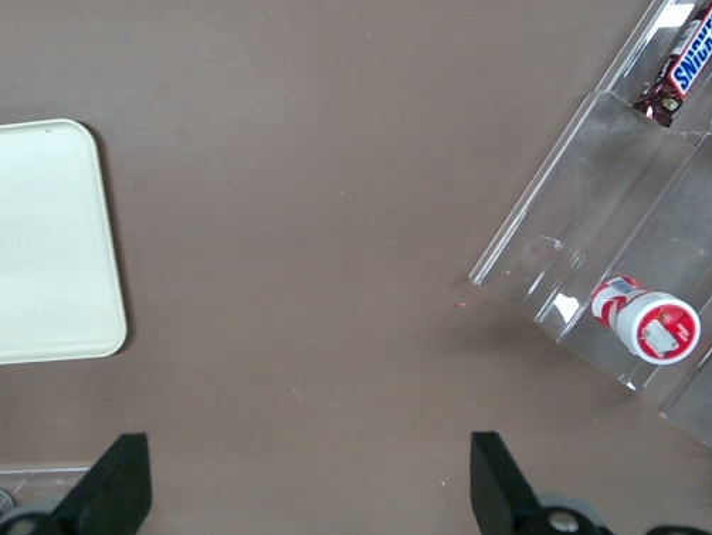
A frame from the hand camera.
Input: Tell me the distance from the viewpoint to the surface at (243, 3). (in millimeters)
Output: approximately 548 mm
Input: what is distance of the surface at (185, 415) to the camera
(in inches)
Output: approximately 25.5 in
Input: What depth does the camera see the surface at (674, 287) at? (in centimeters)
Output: approximately 58.4 cm
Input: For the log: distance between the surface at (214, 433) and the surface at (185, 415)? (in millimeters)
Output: approximately 40 mm
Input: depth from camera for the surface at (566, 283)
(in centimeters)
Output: approximately 58.7 cm
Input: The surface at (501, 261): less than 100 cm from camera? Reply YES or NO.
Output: YES
